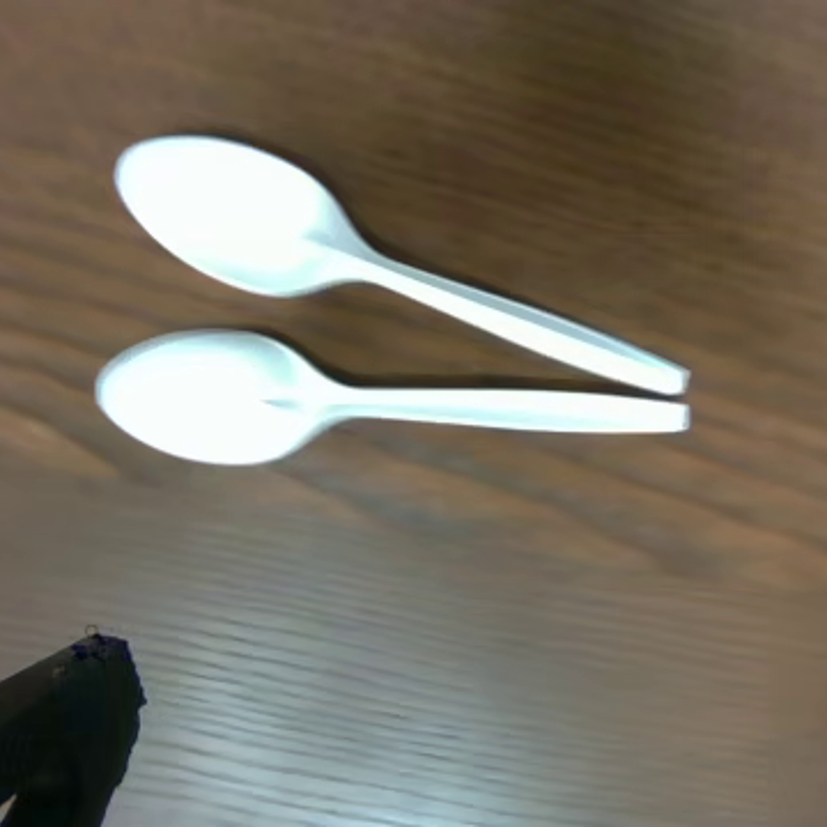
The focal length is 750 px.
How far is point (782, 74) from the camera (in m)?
0.234
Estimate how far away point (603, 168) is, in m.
0.229
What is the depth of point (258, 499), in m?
0.218
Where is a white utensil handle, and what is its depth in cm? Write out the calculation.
Pixel: (485, 410)
Edge pixels: (341, 403), (687, 416)
Size in pixels = sqrt((687 - 341)**2 + (416 - 403)**2) = 346 px
True size ~ 10.6 cm
Distance = focal length * true size / size in pixels = 750 * 10.6 / 346 = 23.0 cm
